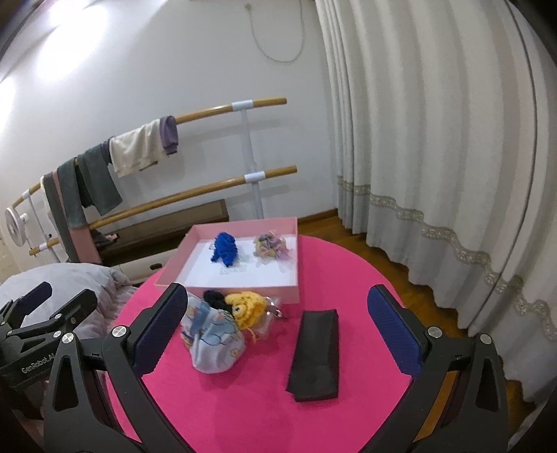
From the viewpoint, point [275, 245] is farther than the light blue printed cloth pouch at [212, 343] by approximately 0.234 m.
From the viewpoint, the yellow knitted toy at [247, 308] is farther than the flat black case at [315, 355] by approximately 0.051 m.
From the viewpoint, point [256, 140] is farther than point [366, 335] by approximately 1.306 m.
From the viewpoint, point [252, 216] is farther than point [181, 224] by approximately 0.458 m.
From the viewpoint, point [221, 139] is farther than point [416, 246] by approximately 0.419 m.
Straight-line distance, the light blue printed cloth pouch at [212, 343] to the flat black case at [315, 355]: 0.140 m.
